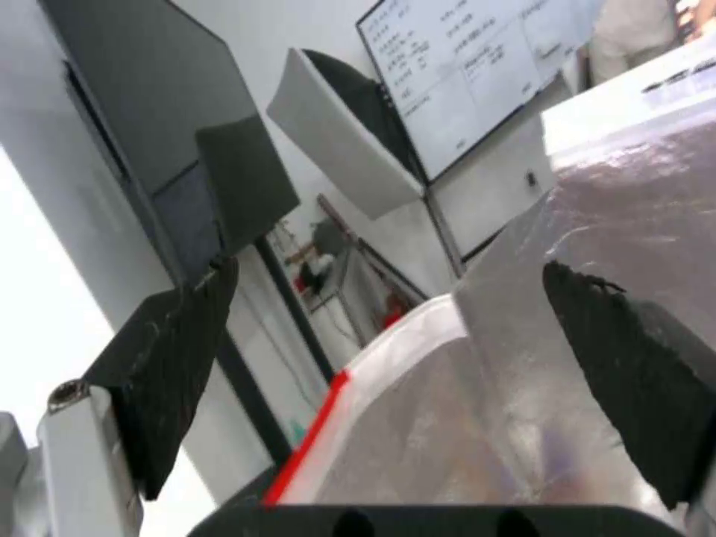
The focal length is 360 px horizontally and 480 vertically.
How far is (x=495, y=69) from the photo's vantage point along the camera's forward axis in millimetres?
2654

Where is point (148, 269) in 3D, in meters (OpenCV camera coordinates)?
(-0.495, 0.003, 0.846)

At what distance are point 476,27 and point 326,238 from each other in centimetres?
156.3

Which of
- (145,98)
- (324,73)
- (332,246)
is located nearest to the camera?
(145,98)

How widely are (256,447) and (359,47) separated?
2.394 meters

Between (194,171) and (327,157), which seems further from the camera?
(327,157)

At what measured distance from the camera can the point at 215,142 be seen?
937mm

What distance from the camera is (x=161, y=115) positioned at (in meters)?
0.748

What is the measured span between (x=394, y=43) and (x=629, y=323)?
9.238 ft

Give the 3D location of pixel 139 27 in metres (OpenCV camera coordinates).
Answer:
(-0.498, -0.407, 0.812)

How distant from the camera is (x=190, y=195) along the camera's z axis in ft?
2.391

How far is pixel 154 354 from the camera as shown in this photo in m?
0.078

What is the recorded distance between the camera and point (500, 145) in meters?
2.920

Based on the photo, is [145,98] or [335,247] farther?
[335,247]

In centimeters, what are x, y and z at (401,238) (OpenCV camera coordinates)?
(34.7, -18.9, 307.8)

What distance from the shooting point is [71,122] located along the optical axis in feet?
2.630

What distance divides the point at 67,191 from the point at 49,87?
20.4 centimetres

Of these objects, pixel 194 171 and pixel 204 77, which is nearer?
pixel 194 171

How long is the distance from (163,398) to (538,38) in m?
3.132

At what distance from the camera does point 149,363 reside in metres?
0.076

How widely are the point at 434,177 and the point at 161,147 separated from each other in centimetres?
231.6

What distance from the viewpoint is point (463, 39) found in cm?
261.0

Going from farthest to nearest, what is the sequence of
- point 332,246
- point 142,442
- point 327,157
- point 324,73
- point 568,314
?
point 332,246 → point 327,157 → point 324,73 → point 568,314 → point 142,442
